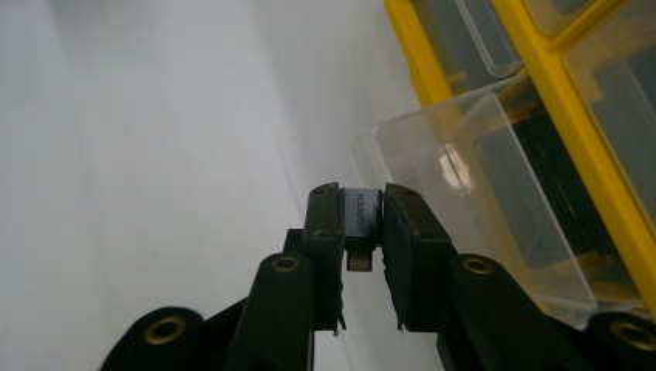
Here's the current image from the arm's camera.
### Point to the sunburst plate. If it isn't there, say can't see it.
can't see it

### What's the z-distance of pixel <36, 347> from the camera, in inches? Round it.
9 in

